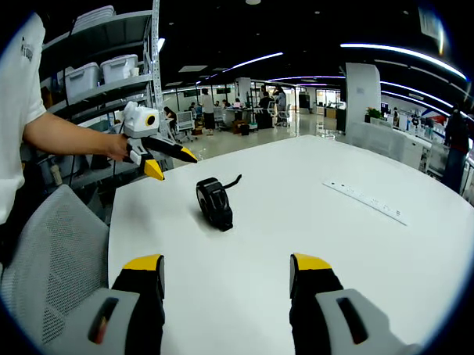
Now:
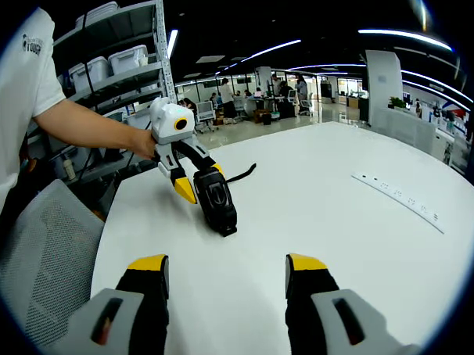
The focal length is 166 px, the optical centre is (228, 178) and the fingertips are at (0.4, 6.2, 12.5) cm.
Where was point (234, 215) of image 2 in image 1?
[230, 214]
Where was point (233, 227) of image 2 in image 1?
[230, 224]
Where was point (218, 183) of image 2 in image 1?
[219, 190]
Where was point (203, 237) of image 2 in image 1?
[205, 235]
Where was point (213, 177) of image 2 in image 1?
[215, 185]
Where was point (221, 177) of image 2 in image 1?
[221, 185]
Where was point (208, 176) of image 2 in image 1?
[211, 184]
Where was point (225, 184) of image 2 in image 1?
[224, 190]
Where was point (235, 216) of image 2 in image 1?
[231, 215]
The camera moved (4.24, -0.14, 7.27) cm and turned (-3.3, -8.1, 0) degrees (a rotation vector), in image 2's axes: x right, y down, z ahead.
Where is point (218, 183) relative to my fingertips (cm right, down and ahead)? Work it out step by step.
Same point in image 1: (219, 190)
Lens distortion: small
Corrected for the turn = (219, 190) rotated by (3.3, 8.1, 0) degrees = (243, 180)
Shift in x = 243 − 218 = 25 px
Pixels from centre = 243 − 228 = 15 px
Depth = (focal length × move right − pixels from centre × move ahead) ÷ shift = (166 × 4.24 − 15 × 7.27) ÷ 25 = (703.84 − 109.05) ÷ 25 = 594.79 ÷ 25 = 23.8 cm
Right of the camera = (x − centre x) × depth ÷ focal length = (218 − 228) × 23.8 ÷ 166 = -1.4 cm
Down from the camera = (y − centre y) × depth ÷ focal length = (183 − 178) × 23.8 ÷ 166 = 0.7 cm
From the fingertips = (right, down, depth) − fingertips = (-1.4, 0.7, 23.8) − (0.4, 6.2, 12.5) = (-1.8, -5.5, 11.3) cm
Between the fingers? no
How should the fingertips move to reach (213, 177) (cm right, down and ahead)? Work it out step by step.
Same point in image 1: (215, 185)
Lens distortion: small
Corrected for the turn = (215, 185) rotated by (3.3, 8.1, 0) degrees = (239, 175)
Shift in x = 239 − 213 = 26 px
Pixels from centre = 239 − 228 = 11 px
Depth = (focal length × move right − pixels from centre × move ahead) ÷ shift = (166 × 4.24 − 11 × 7.27) ÷ 26 = (703.84 − 79.97) ÷ 26 = 623.87 ÷ 26 = 24.0 cm
Right of the camera = (x − centre x) × depth ÷ focal length = (213 − 228) × 24.0 ÷ 166 = -2.2 cm
Down from the camera = (y − centre y) × depth ÷ focal length = (177 − 178) × 24.0 ÷ 166 = -0.1 cm
From the fingertips = (right, down, depth) − fingertips = (-2.2, -0.1, 24.0) − (0.4, 6.2, 12.5) = (-2.6, -6.3, 11.5) cm
Between the fingers? no
